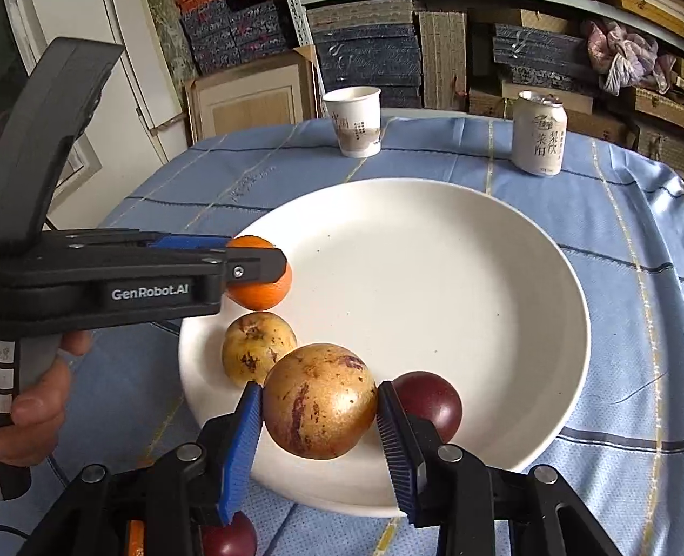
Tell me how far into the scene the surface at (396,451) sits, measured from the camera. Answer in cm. Its depth is about 8.5 centimetres.
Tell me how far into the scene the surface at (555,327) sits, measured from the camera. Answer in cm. Its depth is about 16.7 centimetres.
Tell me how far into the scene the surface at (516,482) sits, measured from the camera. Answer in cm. Its depth is about 6.6 centimetres.
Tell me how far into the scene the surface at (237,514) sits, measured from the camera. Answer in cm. Its depth is about 12.4 centimetres.
